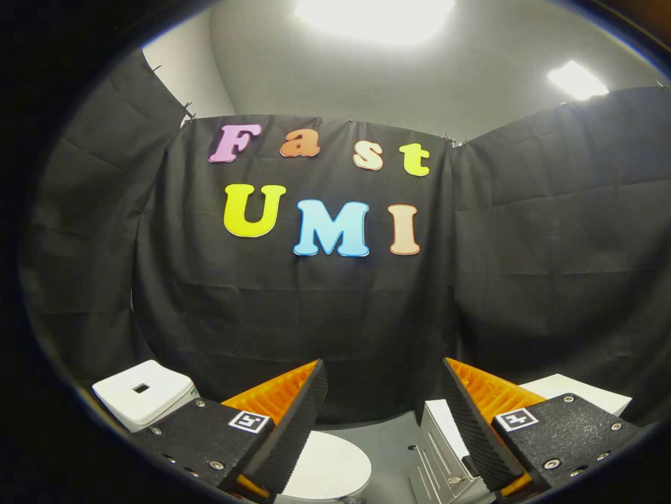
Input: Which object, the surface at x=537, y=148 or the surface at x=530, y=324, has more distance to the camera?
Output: the surface at x=537, y=148
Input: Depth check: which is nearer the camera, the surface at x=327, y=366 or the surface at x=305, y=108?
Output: the surface at x=327, y=366
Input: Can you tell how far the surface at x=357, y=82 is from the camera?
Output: 217 centimeters
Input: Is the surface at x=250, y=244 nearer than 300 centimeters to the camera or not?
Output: yes
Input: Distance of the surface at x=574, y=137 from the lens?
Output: 56 centimeters
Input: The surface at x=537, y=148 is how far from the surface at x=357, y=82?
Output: 233 centimeters
